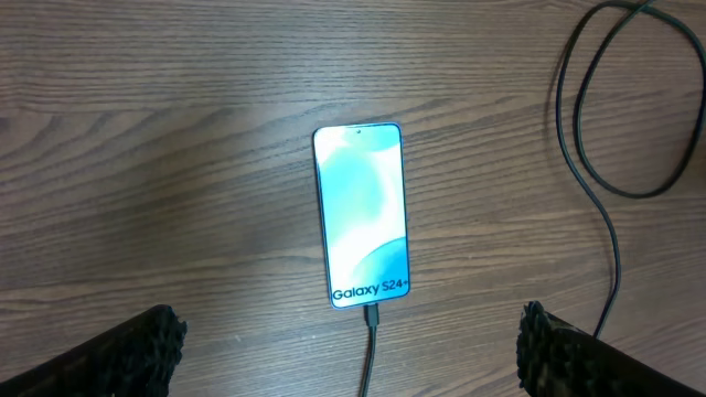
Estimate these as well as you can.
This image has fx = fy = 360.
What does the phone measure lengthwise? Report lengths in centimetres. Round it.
approximately 16 centimeters

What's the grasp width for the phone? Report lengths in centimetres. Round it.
approximately 7 centimeters

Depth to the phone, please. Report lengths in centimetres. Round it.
approximately 30 centimeters

